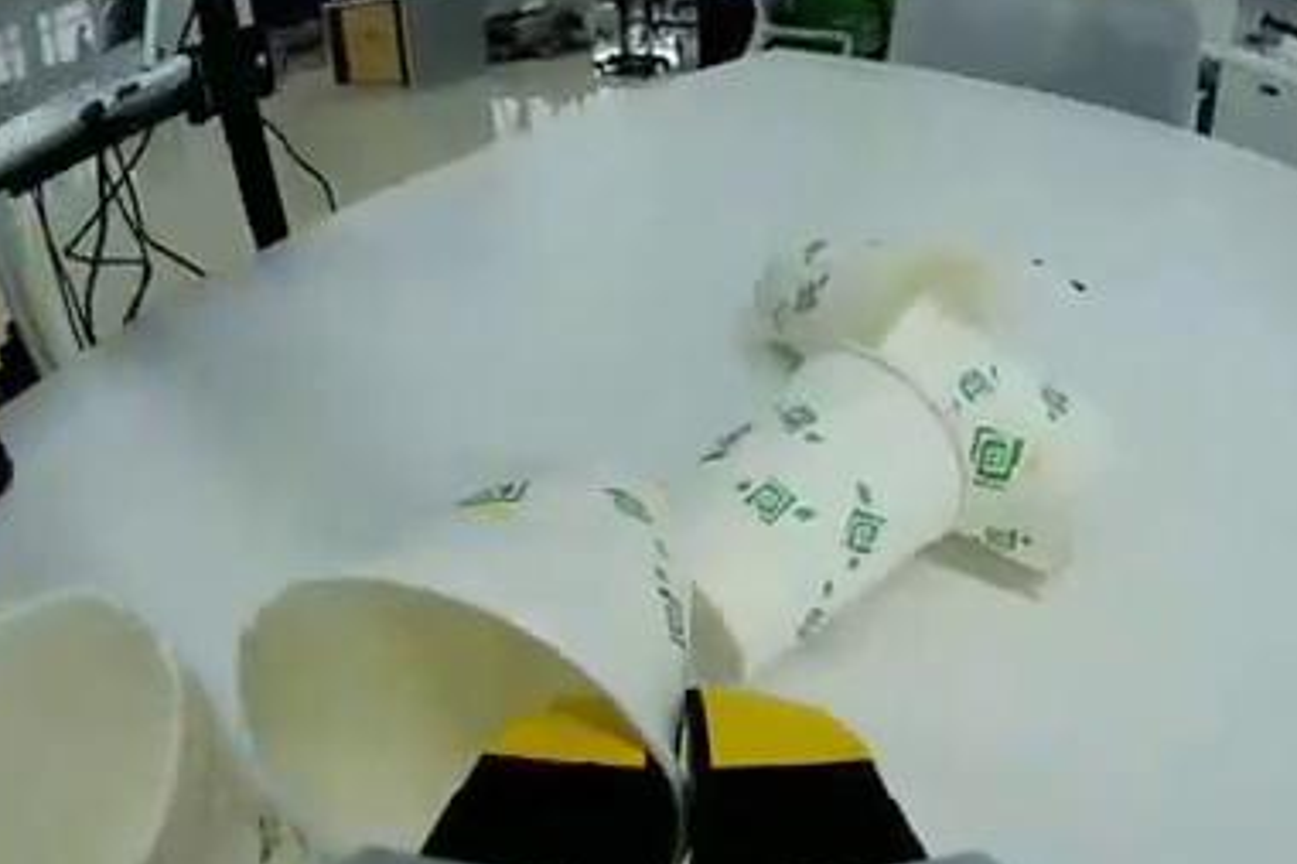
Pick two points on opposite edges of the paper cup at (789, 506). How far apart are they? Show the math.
True size ≈ 5.7 cm
Edge pixels: (732, 431), (856, 595)
Apparent size = √((856 − 732)² + (595 − 431)²) = 206 px
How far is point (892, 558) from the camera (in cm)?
19.0
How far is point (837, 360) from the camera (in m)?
0.212
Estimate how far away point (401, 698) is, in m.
0.091
